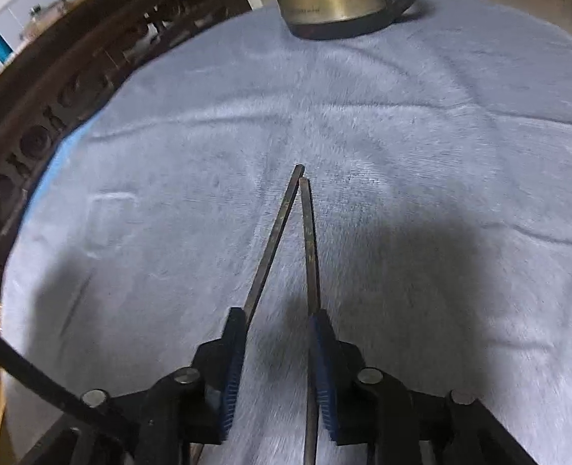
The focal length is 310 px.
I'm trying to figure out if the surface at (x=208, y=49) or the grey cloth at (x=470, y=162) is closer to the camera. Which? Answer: grey cloth at (x=470, y=162)
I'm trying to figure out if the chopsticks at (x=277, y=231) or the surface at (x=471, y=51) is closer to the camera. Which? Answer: chopsticks at (x=277, y=231)
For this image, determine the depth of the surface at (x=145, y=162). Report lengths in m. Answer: 0.31
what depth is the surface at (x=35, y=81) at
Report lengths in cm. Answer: 34
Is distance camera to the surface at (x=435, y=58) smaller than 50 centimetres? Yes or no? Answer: Yes.
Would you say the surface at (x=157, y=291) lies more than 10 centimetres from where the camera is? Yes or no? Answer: Yes.
